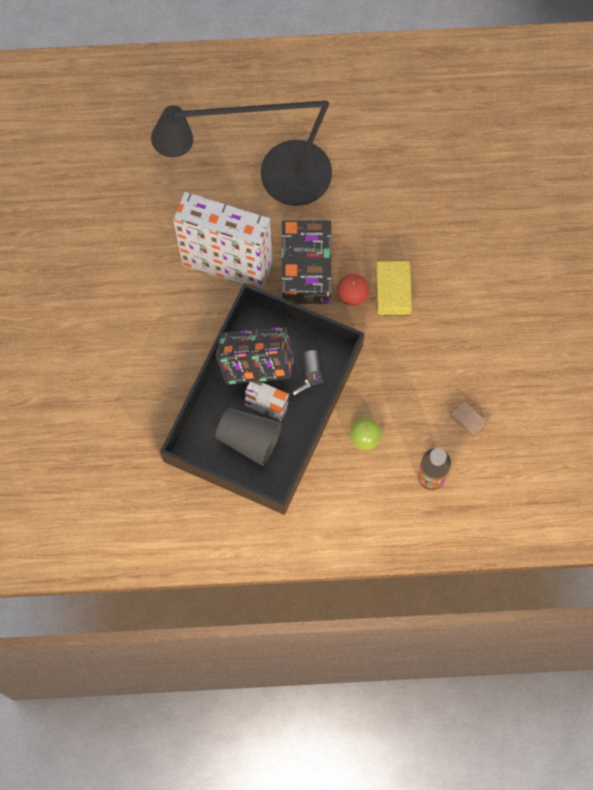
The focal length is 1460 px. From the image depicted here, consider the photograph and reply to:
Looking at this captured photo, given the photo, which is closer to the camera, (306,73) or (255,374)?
(255,374)

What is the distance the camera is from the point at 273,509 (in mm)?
2816

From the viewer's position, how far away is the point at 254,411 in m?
2.88

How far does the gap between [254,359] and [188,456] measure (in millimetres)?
243

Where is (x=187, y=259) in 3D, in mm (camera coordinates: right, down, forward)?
(-219, -272, 2938)

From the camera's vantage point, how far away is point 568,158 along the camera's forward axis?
3.05m

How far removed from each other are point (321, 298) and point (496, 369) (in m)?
0.37

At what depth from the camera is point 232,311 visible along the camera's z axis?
2870mm

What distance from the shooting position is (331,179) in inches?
119.64

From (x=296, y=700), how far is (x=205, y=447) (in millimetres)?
833

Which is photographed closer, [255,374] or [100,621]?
[255,374]

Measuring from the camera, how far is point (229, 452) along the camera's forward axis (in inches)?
112.46

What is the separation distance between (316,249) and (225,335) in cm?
27.0

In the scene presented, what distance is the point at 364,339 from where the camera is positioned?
2.89m

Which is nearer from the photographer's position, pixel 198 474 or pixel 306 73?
pixel 198 474

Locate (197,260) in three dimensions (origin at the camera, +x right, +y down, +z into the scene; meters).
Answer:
(-0.198, -0.269, 2.923)

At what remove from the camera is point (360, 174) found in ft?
9.98
